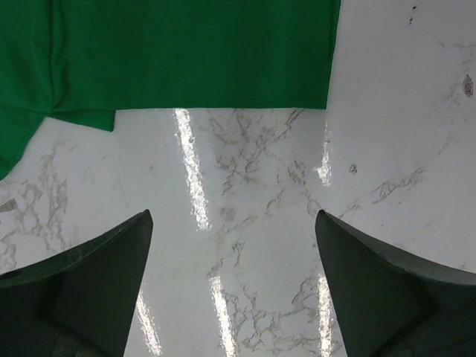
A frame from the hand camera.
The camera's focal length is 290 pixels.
Operator: How far to go forward till I'm level with the cloth located at column 85, row 59?
Robot: Approximately 100 millimetres
Operator: Give the lateral move that would center the gripper on the cloth located at column 85, row 59.
Robot: 95 millimetres to the left
